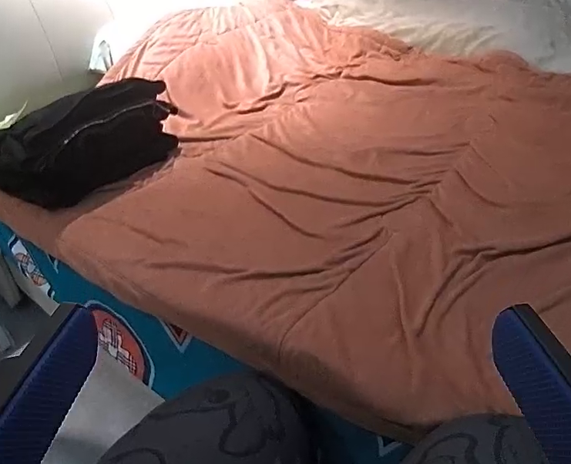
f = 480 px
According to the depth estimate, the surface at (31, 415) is 7.6 centimeters from the camera.
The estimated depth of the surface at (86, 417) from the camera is 82.7 centimeters.
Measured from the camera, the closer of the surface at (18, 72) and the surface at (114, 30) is the surface at (18, 72).
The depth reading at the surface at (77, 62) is 118.1 centimeters.
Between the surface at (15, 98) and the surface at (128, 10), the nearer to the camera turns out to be the surface at (15, 98).
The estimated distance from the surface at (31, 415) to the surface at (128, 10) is 145.4 centimeters.
